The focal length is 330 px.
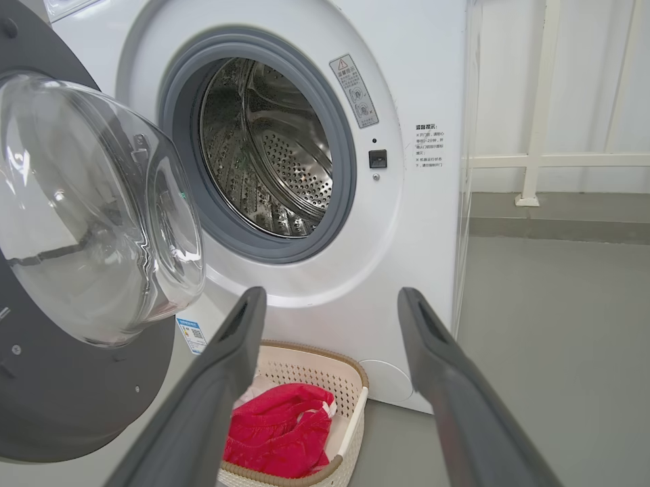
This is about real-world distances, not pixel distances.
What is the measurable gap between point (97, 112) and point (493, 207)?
1.206m

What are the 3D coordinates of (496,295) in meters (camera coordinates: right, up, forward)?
(0.446, -0.137, 0.865)

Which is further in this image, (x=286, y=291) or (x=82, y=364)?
(x=286, y=291)

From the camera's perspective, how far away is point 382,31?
0.339 metres

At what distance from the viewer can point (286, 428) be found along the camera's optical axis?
511 mm

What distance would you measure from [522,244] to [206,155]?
0.987 metres

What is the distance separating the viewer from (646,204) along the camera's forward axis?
3.470ft

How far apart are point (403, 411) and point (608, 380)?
387 mm

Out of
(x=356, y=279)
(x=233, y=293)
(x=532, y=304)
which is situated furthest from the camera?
(x=532, y=304)

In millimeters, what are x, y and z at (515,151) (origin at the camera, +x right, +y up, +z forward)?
(675, 329, 1212)

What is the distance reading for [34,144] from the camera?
0.254 metres

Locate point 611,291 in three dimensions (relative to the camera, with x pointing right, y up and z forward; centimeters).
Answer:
(71.3, -12.0, 81.5)

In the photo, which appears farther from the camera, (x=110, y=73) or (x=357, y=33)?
(x=110, y=73)

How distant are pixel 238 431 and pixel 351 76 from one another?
1.666 ft

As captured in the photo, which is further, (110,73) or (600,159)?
(600,159)

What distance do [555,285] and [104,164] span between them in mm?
1005

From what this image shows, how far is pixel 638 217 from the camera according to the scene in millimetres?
999

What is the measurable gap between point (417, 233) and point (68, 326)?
14.49 inches

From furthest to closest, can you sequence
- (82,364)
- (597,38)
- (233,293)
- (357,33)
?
1. (597,38)
2. (233,293)
3. (357,33)
4. (82,364)

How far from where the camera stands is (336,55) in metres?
0.382

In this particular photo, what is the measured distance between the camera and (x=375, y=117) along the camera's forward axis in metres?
0.395

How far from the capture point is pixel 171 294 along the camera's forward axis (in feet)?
1.112

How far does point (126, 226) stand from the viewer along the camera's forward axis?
31.0 cm
